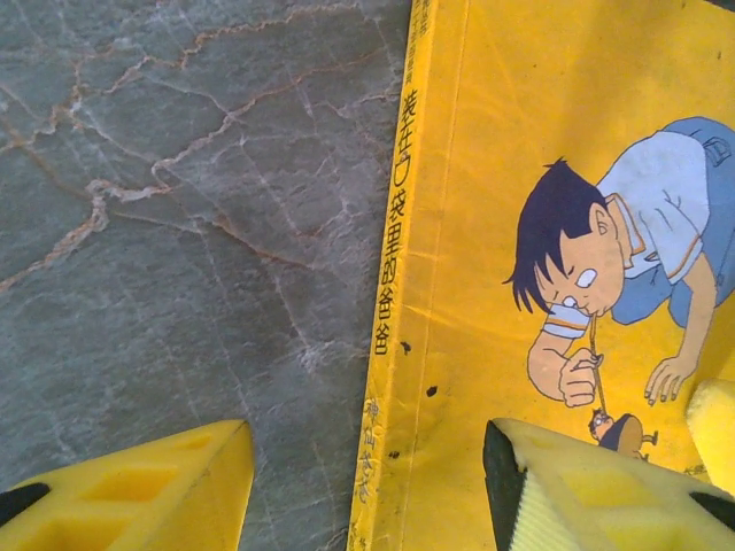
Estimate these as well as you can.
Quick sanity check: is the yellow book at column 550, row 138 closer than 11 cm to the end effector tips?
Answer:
yep
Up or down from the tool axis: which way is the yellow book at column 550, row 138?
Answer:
up
